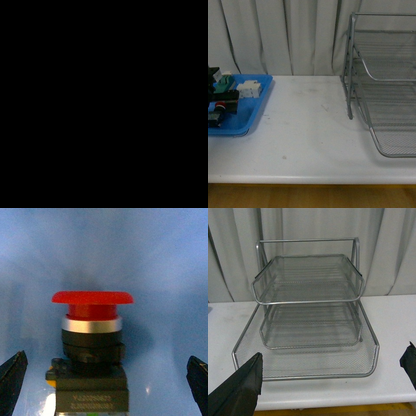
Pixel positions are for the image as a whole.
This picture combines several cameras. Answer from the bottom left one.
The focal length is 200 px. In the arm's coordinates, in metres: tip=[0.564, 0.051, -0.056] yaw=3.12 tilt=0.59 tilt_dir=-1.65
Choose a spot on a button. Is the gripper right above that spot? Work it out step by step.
Button: at (92, 354)
Where the gripper would land: (102, 354)
Gap right in the image ≈ -0.006 m
Gap up in the image ≈ 0.001 m
Image right, in the arm's axes = (cos(yaw), sin(yaw)) = (cos(3.12), sin(3.12)) = (-1.000, 0.022)
Image up, in the arm's axes = (-sin(yaw), cos(yaw)) = (-0.022, -1.000)
Move = gap right * image right + gap up * image up = -0.006 * (-1.000, 0.022) + 0.001 * (-0.022, -1.000) = (0.006, -0.001) m
Goal = tip + move = (0.564, 0.051) + (0.006, -0.001) = (0.570, 0.050) m
Length of the move = sqrt(0.006^2 + (-0.001)^2) = 0.006 m
Lined up (within 0.02 m)? 0.006 < 0.02, so yes
